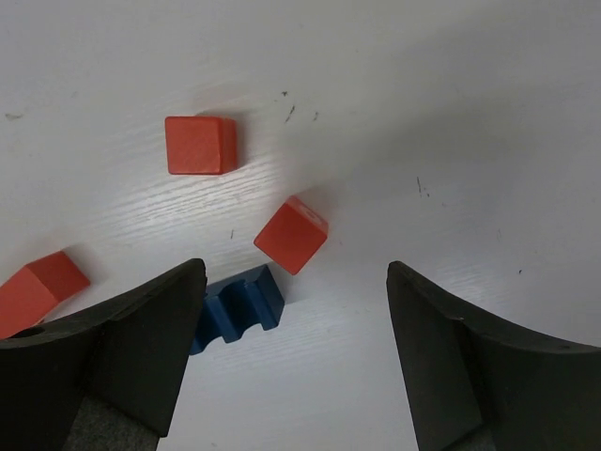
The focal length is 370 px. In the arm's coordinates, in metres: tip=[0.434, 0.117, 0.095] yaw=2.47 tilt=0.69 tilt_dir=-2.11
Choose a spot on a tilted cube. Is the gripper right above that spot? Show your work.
Tilted cube: pixel (291, 235)
Going straight down, the gripper lands at: (308, 242)
Error right in the picture ≈ -0.009 m
Error up in the picture ≈ 0.003 m
Picture right, in the arm's axes = (cos(yaw), sin(yaw)) = (cos(2.47), sin(2.47)) = (-0.783, 0.622)
Picture up, in the arm's axes = (-sin(yaw), cos(yaw)) = (-0.622, -0.783)
Move = error right × picture right + error up × picture up = -0.009 × (-0.783, 0.622) + 0.003 × (-0.622, -0.783) = (0.005, -0.008) m
New position = tip + move = (0.434, 0.117) + (0.005, -0.008) = (0.439, 0.109) m
Length of the move = √(0.005² + (-0.008)²) = 0.009 m
Lined up (within 0.02 m)? 0.009 < 0.02, so yes
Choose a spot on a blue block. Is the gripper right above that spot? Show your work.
Blue block: pixel (239, 303)
Going straight down, the gripper lands at: (308, 242)
Error right in the picture ≈ -0.042 m
Error up in the picture ≈ -0.041 m
Picture right, in the arm's axes = (cos(yaw), sin(yaw)) = (cos(2.47), sin(2.47)) = (-0.783, 0.622)
Picture up, in the arm's axes = (-sin(yaw), cos(yaw)) = (-0.622, -0.783)
Move = error right × picture right + error up × picture up = -0.042 × (-0.783, 0.622) + (-0.041) × (-0.622, -0.783) = (0.058, 0.006) m
New position = tip + move = (0.434, 0.117) + (0.058, 0.006) = (0.492, 0.123) m
Length of the move = √(0.058² + 0.006²) = 0.058 m
Lined up (within 0.02 m)? 0.058 ≥ 0.02, so no
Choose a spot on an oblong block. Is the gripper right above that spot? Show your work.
Oblong block: pixel (38, 287)
Going straight down, the gripper lands at: (308, 242)
Error right in the picture ≈ -0.159 m
Error up in the picture ≈ -0.031 m
Picture right, in the arm's axes = (cos(yaw), sin(yaw)) = (cos(2.47), sin(2.47)) = (-0.783, 0.622)
Picture up, in the arm's axes = (-sin(yaw), cos(yaw)) = (-0.622, -0.783)
Move = error right × picture right + error up × picture up = -0.159 × (-0.783, 0.622) + (-0.031) × (-0.622, -0.783) = (0.144, -0.075) m
New position = tip + move = (0.434, 0.117) + (0.144, -0.075) = (0.578, 0.042) m
Length of the move = √(0.144² + (-0.075)²) = 0.162 m
Lined up (within 0.02 m)? 0.162 ≥ 0.02, so no
